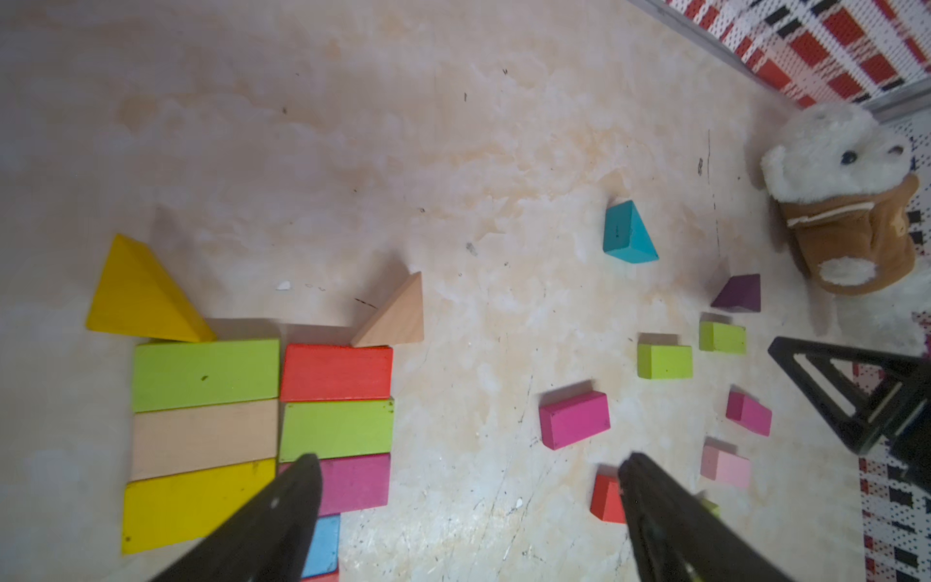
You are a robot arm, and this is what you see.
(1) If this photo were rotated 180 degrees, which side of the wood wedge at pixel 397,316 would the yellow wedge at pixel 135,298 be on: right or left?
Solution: right
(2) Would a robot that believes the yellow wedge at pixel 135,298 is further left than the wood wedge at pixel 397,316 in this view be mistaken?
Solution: no
